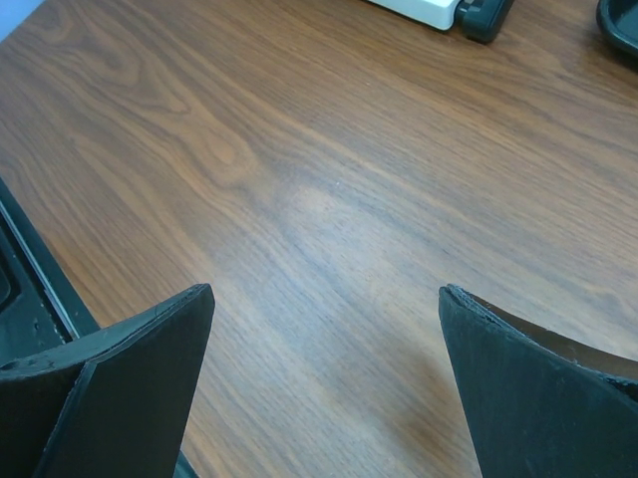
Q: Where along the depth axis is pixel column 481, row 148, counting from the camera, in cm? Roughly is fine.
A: 28 centimeters
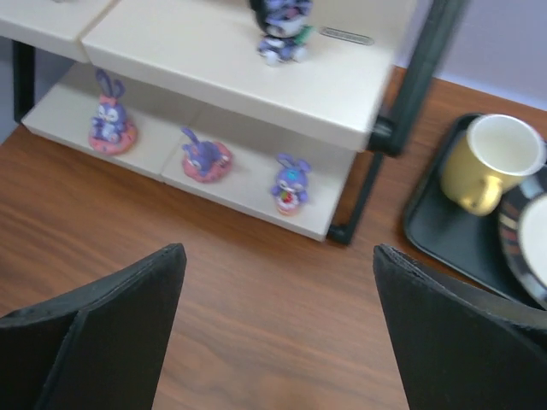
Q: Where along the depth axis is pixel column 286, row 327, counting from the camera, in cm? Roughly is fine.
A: 39 centimeters
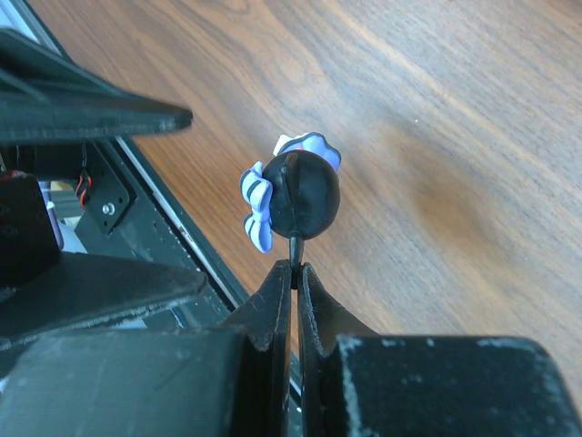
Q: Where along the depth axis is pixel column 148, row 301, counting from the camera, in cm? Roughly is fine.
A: 14 centimeters
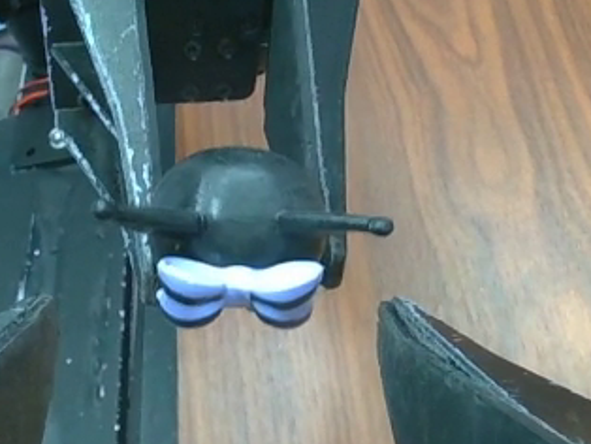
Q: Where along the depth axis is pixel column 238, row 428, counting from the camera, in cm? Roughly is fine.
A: 35 centimeters
